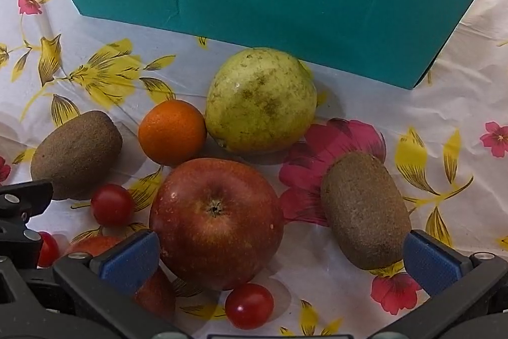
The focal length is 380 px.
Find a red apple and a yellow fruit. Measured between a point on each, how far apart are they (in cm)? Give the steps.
Red apple: at (214, 214), depth ≈ 17.0 cm
Yellow fruit: at (262, 94), depth ≈ 19.4 cm
Difference across the image ≈ 6.2 cm
Depth difference = 19.4 - 17.0 = 2.4 cm
Total distance = sqrt(difference across the image^2 + depth difference^2) = sqrt(6.2^2 + 2.4^2) = 6.6 cm
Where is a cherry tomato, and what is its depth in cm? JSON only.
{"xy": [250, 305], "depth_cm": 18.6}
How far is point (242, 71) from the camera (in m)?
0.194
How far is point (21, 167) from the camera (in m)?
0.222
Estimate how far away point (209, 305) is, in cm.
20.0
